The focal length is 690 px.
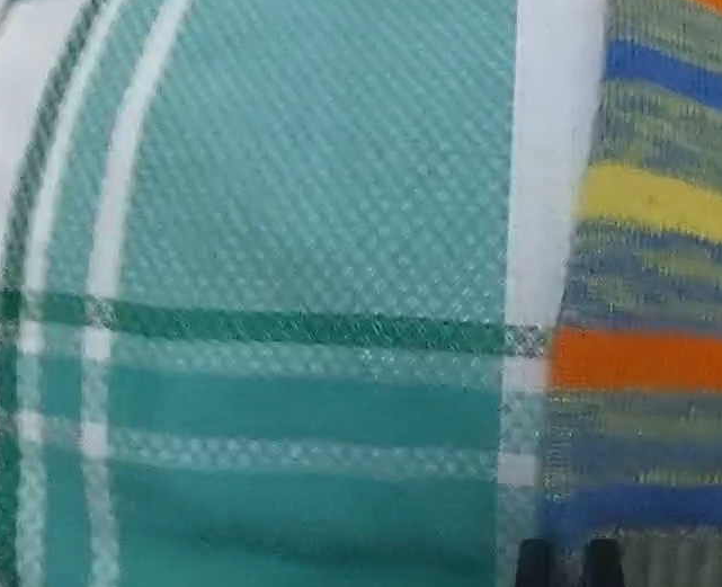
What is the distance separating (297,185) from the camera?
0.397 ft

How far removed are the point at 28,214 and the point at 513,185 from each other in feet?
0.310

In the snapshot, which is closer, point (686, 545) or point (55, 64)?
point (686, 545)

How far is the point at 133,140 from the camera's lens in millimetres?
131

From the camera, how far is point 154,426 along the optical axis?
4.45 inches

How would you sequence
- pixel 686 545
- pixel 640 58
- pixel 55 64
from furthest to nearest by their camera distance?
pixel 55 64
pixel 640 58
pixel 686 545

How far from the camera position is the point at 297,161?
0.123 meters

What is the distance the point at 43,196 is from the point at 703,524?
0.444 feet

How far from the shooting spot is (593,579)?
88mm

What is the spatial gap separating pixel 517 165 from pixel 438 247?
0.020 metres

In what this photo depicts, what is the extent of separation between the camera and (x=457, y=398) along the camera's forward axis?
10.5 centimetres

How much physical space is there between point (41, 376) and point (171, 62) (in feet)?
0.216

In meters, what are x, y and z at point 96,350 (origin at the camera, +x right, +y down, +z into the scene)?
(-0.048, 0.009, 0.118)

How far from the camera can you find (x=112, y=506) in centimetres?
11.2

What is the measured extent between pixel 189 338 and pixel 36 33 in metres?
0.097

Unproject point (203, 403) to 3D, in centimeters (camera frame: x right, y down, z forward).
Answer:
(-2.6, 1.7, 11.2)

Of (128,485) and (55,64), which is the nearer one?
(128,485)

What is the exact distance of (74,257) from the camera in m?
0.125

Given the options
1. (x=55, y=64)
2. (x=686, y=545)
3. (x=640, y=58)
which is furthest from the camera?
(x=55, y=64)

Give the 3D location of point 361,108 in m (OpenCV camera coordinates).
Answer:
(-0.001, -0.033, 0.125)

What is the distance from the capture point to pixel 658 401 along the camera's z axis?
100mm

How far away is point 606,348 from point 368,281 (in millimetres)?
39
